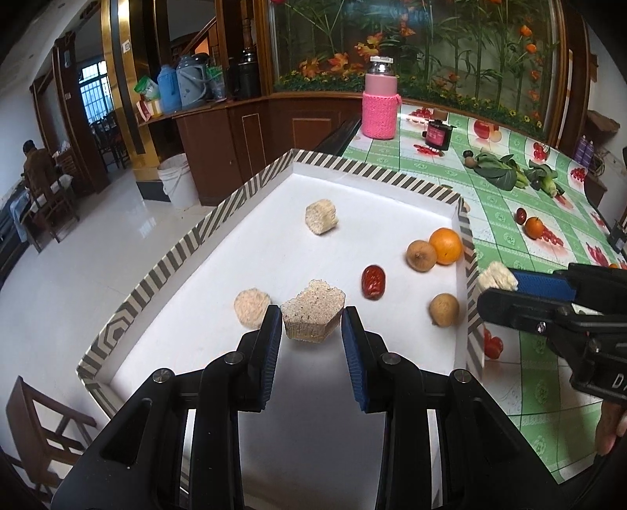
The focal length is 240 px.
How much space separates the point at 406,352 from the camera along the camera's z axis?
0.494ft

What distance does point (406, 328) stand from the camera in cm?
16.4

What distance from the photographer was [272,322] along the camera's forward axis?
104 mm

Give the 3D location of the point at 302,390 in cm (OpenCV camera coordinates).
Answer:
(-0.5, 8.4, 13.4)

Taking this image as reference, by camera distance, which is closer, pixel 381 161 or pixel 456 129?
pixel 381 161

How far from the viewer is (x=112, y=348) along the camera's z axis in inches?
4.62

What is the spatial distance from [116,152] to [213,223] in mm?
4187

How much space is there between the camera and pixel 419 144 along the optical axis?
46.0 centimetres

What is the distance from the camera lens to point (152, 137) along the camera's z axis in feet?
4.62

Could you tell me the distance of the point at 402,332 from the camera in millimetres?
162

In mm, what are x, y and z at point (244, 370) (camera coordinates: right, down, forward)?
(-23, 39, 74)

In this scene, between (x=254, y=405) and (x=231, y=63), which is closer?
(x=254, y=405)

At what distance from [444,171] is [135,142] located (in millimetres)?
2180

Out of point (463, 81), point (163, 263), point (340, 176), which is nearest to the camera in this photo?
point (163, 263)

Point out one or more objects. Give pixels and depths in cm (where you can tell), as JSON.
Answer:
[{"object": "small orange", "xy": [533, 226]}, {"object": "dark jar", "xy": [436, 135], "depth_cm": 42.6}, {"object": "pink-sleeved bottle", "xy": [379, 106], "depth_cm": 41.3}, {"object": "red date", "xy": [373, 281], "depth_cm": 17.8}, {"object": "white tray", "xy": [376, 171], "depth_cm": 27.4}]

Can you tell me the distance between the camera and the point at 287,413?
124mm

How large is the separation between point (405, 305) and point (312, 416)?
0.358ft

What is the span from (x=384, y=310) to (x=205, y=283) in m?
0.14
